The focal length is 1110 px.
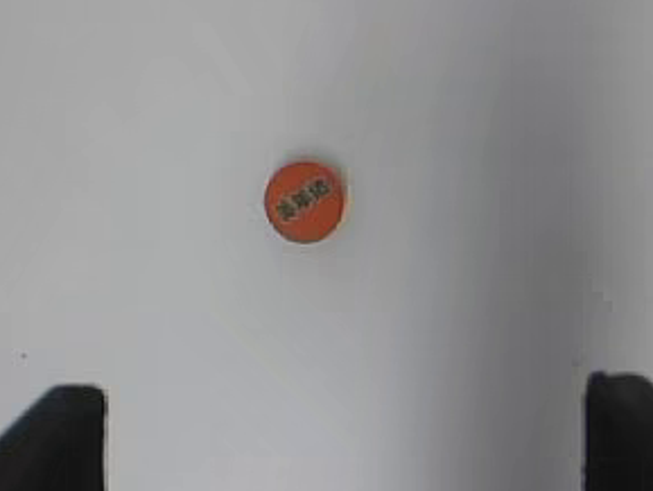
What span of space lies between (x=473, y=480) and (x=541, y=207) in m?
0.104

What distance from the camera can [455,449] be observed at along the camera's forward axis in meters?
0.405

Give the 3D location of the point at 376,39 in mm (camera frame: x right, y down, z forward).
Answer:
(19, -77, 415)

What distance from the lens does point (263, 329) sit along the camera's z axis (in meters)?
0.409

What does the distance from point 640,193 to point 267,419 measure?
16.1 centimetres

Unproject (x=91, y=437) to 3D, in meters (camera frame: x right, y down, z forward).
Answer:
(-0.024, 0.020, 0.114)

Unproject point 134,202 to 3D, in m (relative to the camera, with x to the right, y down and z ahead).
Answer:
(-0.071, -0.016, 0.413)

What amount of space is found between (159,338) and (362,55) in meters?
0.129

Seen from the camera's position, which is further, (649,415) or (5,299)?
(5,299)

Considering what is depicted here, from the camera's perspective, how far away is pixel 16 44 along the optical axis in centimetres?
41.8

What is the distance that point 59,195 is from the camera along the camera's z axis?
1.358ft

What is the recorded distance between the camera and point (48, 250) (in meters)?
0.413

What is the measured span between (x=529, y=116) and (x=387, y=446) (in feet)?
0.437

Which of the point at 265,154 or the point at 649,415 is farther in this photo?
the point at 265,154

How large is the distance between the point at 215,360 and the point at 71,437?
30.7 centimetres

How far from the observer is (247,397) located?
408mm

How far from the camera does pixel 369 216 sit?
16.18 inches

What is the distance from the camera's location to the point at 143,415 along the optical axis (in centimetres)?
40.8

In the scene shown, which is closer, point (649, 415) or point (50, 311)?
point (649, 415)

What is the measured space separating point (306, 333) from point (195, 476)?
0.065m

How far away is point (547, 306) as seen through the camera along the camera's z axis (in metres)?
0.408
